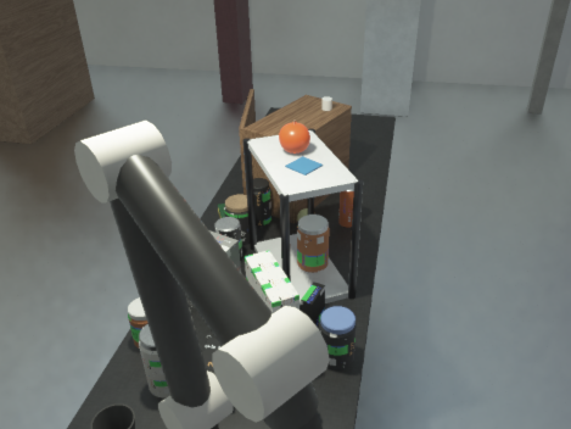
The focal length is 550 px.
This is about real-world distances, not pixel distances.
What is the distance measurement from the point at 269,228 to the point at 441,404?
85.8cm

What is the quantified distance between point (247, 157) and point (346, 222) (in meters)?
0.40

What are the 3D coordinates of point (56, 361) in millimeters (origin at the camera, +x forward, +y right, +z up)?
(2068, -830, -535)

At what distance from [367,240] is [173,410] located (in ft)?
2.85

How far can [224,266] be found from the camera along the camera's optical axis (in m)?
0.60

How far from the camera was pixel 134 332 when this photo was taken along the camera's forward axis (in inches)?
48.45

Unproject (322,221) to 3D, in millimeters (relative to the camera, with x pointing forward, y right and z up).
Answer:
(1408, 94, -17)

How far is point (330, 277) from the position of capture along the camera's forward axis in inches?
56.32

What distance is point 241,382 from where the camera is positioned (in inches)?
20.97

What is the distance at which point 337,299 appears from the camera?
137.8cm

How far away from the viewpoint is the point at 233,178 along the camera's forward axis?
1.92m

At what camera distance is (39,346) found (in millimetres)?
2132

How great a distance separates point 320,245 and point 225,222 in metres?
0.26

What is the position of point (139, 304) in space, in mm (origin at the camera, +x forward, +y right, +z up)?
(1234, -319, -197)

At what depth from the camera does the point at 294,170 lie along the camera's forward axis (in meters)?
1.25

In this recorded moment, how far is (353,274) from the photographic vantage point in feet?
4.39
